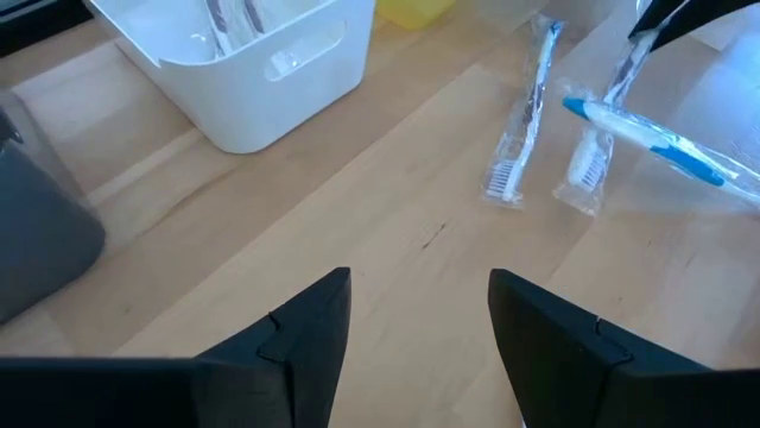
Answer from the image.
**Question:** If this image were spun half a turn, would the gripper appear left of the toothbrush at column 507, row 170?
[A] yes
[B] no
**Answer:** [B]

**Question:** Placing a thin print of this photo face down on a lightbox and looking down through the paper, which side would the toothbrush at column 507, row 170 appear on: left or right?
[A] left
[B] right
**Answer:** [A]

